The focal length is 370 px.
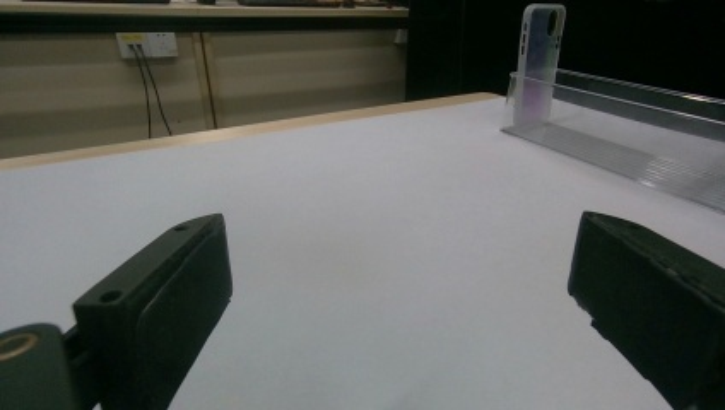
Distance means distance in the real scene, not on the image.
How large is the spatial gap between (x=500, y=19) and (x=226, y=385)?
138.8cm

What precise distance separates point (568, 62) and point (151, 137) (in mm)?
1403

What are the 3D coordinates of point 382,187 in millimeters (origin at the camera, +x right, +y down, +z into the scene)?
(17, -16, 336)

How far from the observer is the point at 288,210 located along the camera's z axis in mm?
294

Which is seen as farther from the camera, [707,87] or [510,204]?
[707,87]

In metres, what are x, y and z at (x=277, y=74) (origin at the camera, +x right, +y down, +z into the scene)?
(-0.358, -0.550, 1.554)

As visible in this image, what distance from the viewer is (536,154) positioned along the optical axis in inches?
16.72

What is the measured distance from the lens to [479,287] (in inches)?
8.98

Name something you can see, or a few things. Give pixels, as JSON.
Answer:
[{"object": "long clear slotted tray", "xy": [631, 146]}, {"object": "clear phone case", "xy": [539, 58]}]

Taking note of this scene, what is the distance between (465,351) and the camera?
18.7 centimetres

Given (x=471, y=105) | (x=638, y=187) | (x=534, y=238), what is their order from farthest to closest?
1. (x=471, y=105)
2. (x=638, y=187)
3. (x=534, y=238)

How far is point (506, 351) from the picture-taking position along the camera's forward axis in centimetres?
18.9

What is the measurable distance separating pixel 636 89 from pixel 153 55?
1358 mm

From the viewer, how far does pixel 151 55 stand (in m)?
1.233

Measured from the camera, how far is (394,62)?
1.872 m

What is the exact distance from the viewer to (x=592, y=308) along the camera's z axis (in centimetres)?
8.8

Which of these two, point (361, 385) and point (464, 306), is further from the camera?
point (464, 306)

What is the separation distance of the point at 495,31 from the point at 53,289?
1.395 meters
